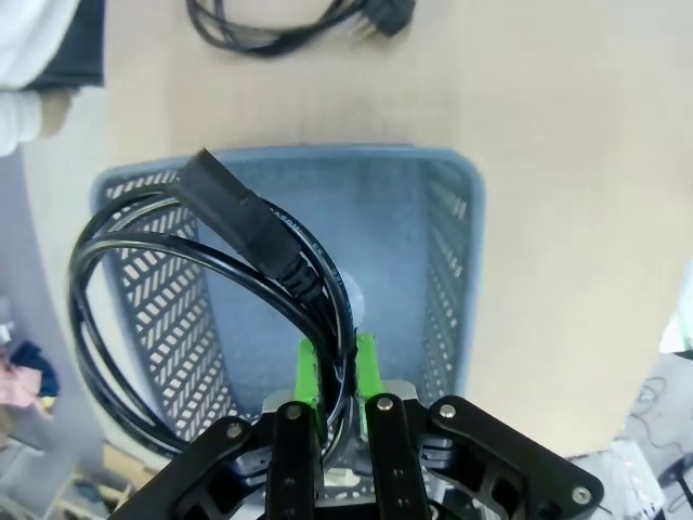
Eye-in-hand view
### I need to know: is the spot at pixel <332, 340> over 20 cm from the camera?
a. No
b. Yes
a. No

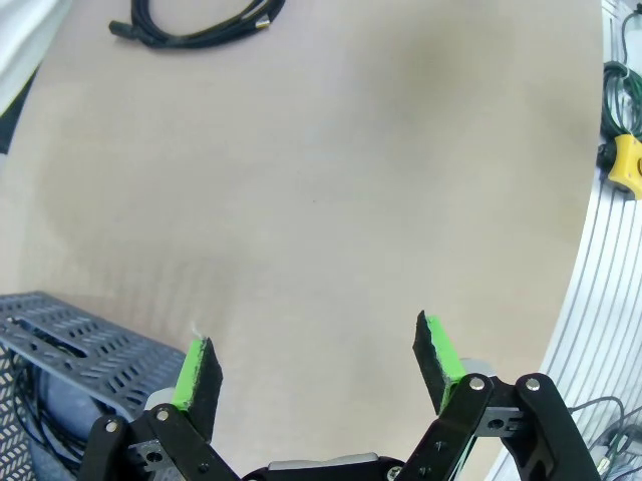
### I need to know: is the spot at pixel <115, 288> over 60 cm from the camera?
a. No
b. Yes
a. No

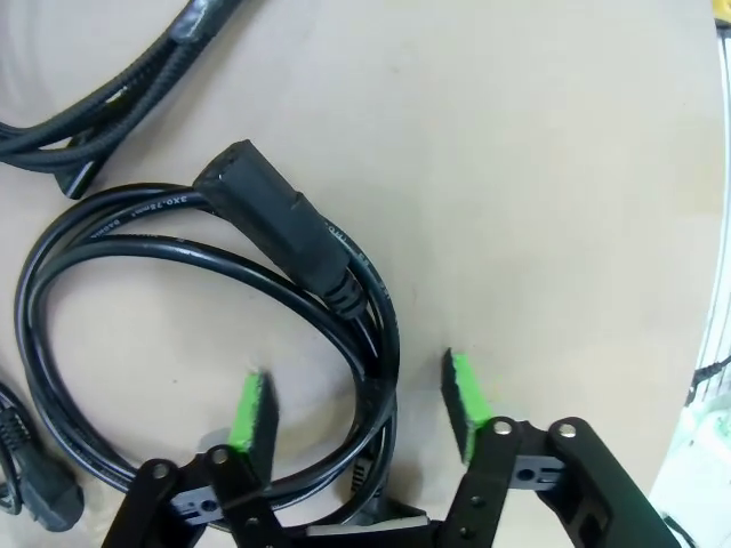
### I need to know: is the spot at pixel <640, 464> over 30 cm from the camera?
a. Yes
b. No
b. No

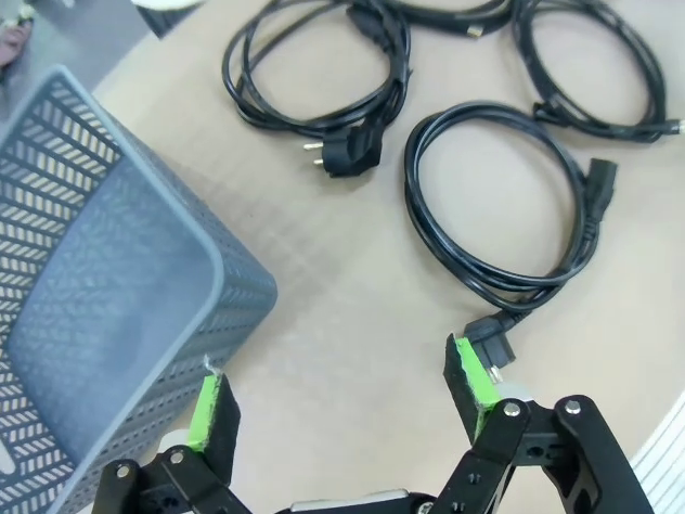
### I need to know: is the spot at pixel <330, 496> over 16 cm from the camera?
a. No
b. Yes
b. Yes

